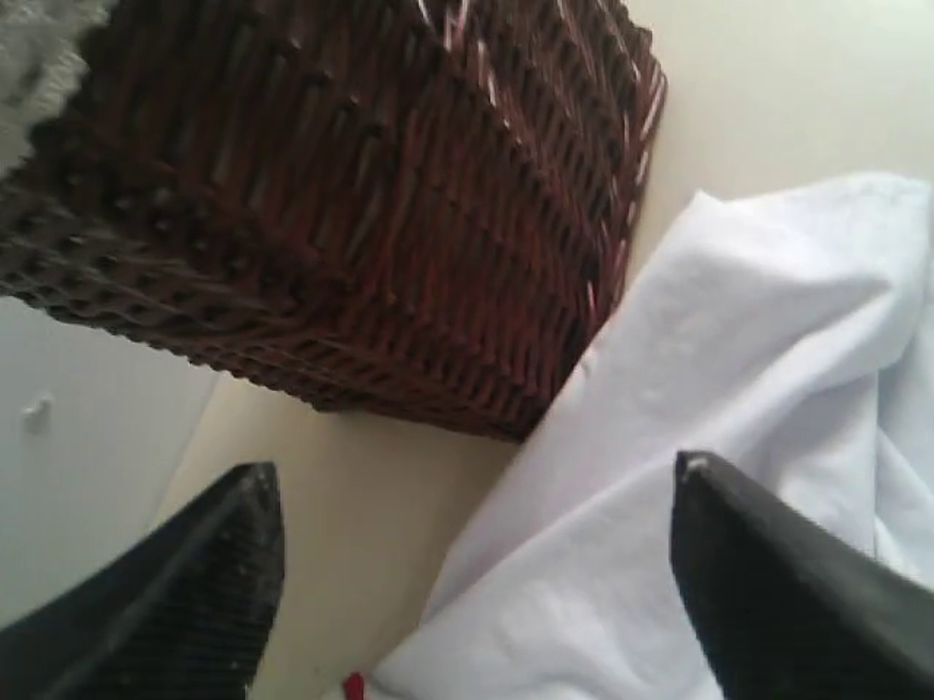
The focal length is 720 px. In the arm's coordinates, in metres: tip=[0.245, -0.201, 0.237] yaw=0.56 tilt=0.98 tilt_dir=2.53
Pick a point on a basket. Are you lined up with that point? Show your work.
Basket: pixel (345, 203)
Spot straight below the gripper: (768, 645)
Offset right in the image ≈ -0.078 m
Offset up in the image ≈ 0.128 m
Image right, in the arm's axes = (cos(yaw), sin(yaw)) = (cos(0.56), sin(0.56)) = (0.847, 0.531)
Image up, in the arm's axes = (-sin(yaw), cos(yaw)) = (-0.531, 0.847)
Move = offset right × image right + offset up × image up = -0.078 × (0.847, 0.531) + 0.128 × (-0.531, 0.847) = (-0.134, 0.067) m
New position = tip + move = (0.245, -0.201) + (-0.134, 0.067) = (0.111, -0.134) m
Distance to move = √((-0.134)² + 0.067²) = 0.150 m
Lined up (within 0.02 m)? 0.150 ≥ 0.02, so no
